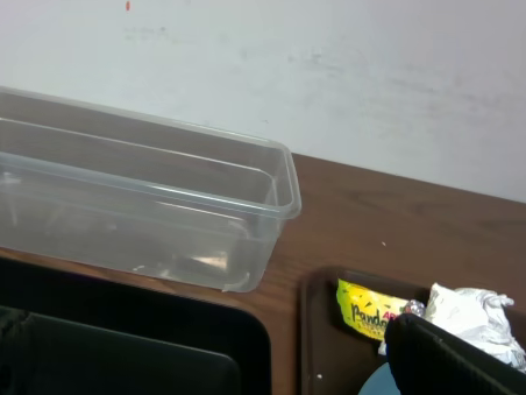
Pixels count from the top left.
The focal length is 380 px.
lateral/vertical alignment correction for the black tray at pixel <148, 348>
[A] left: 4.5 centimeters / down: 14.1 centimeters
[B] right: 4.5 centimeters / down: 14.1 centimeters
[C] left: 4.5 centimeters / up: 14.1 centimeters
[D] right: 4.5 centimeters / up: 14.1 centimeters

[A]

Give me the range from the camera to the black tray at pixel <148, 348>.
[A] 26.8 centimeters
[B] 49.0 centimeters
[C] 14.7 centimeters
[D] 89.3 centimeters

[A]

